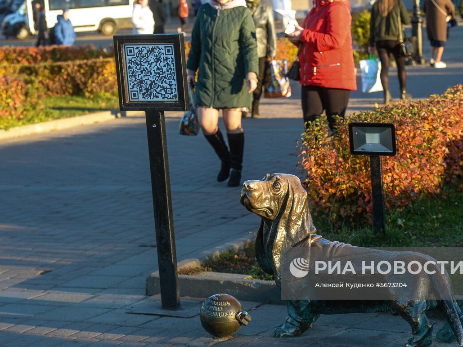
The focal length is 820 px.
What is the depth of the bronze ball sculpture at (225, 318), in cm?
412.9
